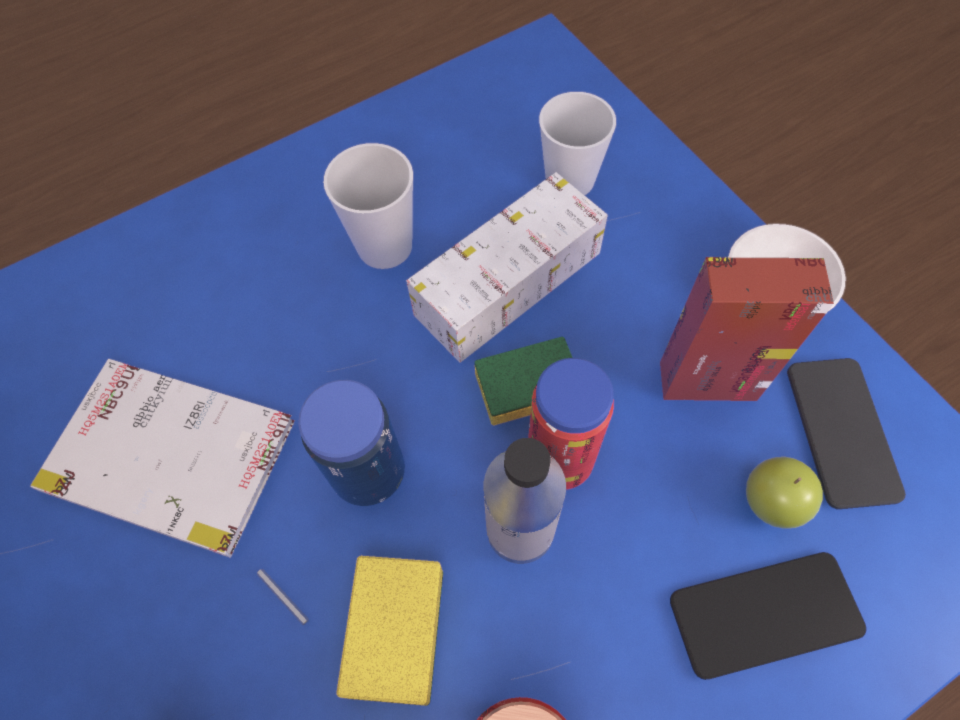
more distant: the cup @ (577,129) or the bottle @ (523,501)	The cup.
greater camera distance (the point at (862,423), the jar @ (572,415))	The point at (862,423).
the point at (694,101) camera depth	180.2 centimeters.
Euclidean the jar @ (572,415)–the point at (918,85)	178.8 centimeters.
